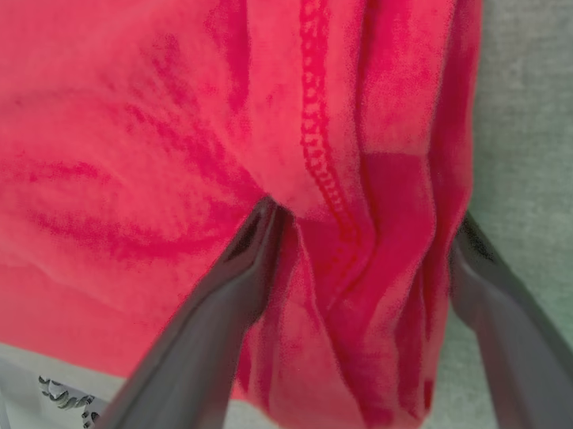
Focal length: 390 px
The range from the camera to the surface at (514, 7) is 0.06 meters.
Looking through the camera, the surface at (546, 225) is about 0.08 meters away.
In camera coordinates, the surface at (513, 184) has a depth of 0.08 meters.
Looking through the camera, the surface at (553, 117) is about 0.07 meters away.
The surface at (487, 164) lies at roughly 0.08 meters from the camera.
Looking through the camera, the surface at (546, 277) is about 0.08 meters away.
